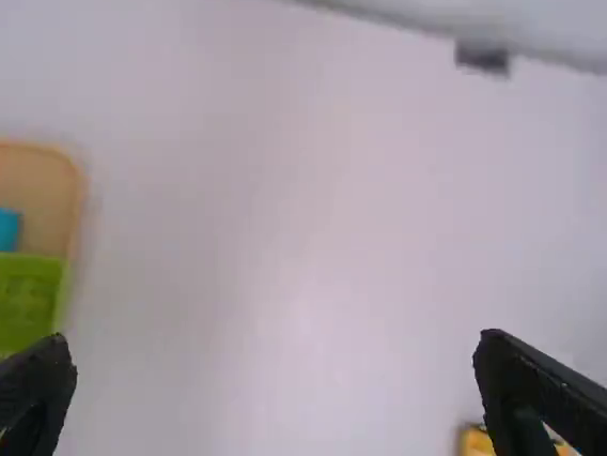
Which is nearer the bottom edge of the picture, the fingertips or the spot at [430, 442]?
the spot at [430, 442]
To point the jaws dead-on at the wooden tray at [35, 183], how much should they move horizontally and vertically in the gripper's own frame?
182 millimetres to the left and 53 millimetres down
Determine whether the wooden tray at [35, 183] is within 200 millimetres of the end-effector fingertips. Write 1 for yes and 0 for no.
0
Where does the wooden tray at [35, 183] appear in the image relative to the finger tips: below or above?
above
